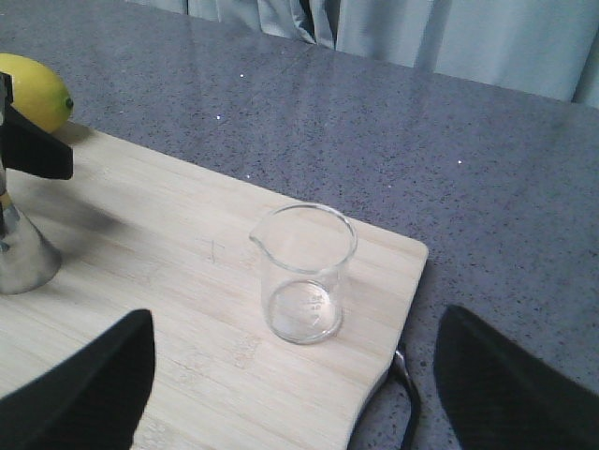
Which is more close to camera, point (92, 84) or point (581, 224)? Answer in a sentence.
I'd say point (581, 224).
Estimate depth: point (110, 258). Tell me briefly.
About 28.3 cm from the camera.
Quick one: depth of point (323, 431)? Tell me briefly.
Depth: 21.1 cm.
What's the depth of point (166, 115) in this frame? Tell me briefly.
Depth: 45.0 cm.
How far from the camera would you say point (492, 200) is? Tell me briefly.
Approximately 38.3 cm.
Compute the norm of the vector from point (166, 115) to point (581, 224). Tell me briefly.
Straight line: 37.9 cm.
Depth of point (363, 110) from the viewer? Answer in a sentence.
Point (363, 110) sits about 48.9 cm away.
